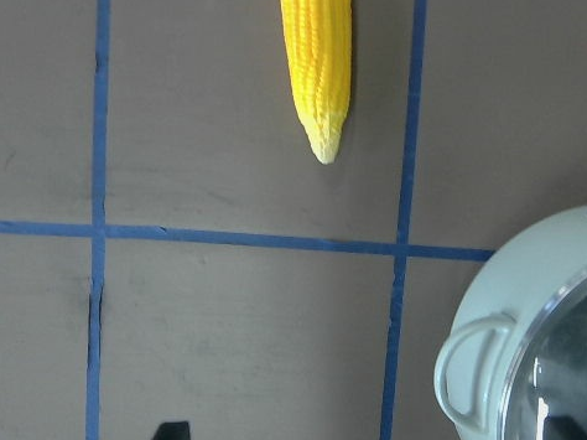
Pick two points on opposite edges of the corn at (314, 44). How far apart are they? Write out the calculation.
Real size ≈ 4.7 cm
Edge pixels: (285, 46), (350, 43)
Size in the image = √((350 − 285)² + (46 − 43)²) = 65 px
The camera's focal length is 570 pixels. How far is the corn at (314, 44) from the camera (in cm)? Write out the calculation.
Depth = focal length × real size ÷ size in the image = 570 × 4.7 ÷ 65 = 41.2 cm
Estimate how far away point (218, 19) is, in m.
0.437
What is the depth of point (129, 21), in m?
0.434
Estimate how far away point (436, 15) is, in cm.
44.1
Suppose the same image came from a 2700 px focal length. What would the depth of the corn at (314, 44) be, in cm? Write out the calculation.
Depth = focal length × real size ÷ size in the image = 2700 × 4.7 ÷ 65 = 195.2 cm
